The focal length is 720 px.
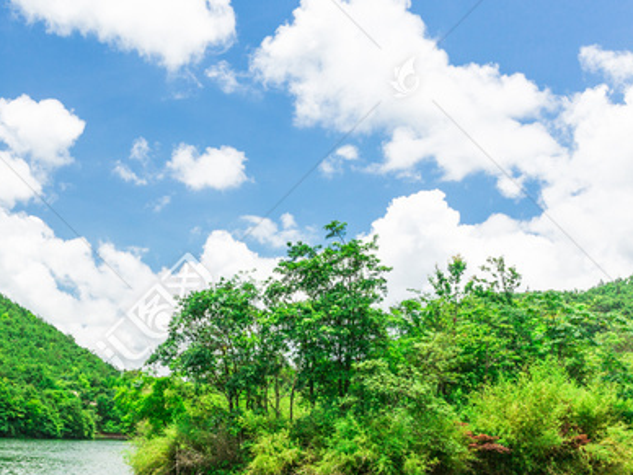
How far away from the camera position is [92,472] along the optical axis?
51450mm

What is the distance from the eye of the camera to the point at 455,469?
35287 mm

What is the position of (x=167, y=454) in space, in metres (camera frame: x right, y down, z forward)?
(-7.87, 11.58, 36.45)

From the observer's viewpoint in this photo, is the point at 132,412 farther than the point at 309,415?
Yes

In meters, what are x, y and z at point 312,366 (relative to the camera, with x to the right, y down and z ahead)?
(-0.33, 6.70, 37.03)

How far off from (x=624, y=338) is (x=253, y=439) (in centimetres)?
2266

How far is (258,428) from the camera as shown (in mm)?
35515

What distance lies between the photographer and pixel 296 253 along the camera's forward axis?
38437mm

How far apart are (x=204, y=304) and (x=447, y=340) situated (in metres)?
13.4

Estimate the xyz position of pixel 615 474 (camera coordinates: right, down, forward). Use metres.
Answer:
(13.74, 11.40, 36.59)

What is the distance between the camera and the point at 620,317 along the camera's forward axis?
4677 centimetres

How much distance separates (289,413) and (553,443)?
1218 cm

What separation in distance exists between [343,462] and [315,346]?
641 cm

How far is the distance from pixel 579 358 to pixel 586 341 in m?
1.48

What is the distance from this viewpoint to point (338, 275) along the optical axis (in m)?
37.9

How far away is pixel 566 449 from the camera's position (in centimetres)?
3606

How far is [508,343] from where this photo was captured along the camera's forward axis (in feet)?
139

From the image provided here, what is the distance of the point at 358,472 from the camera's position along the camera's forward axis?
33.7 meters

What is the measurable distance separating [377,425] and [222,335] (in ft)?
30.8

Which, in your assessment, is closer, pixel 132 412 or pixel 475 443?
pixel 475 443
